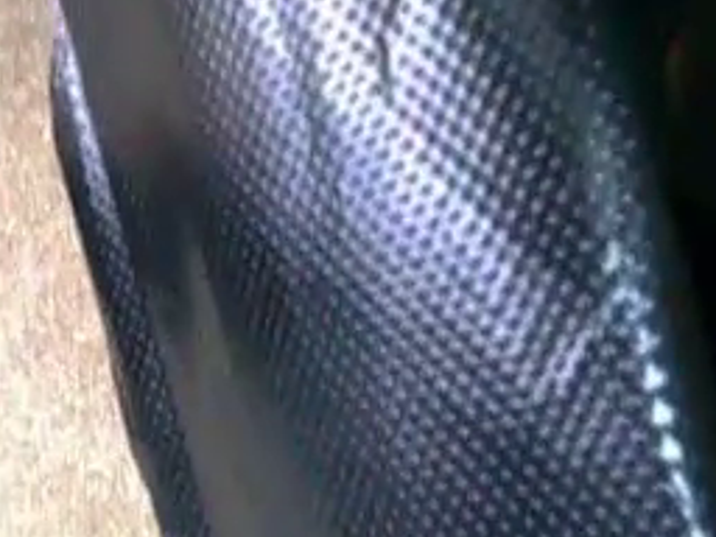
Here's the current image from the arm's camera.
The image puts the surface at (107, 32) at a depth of 10cm.
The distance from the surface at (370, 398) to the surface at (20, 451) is 26cm.
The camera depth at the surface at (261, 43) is 9cm.
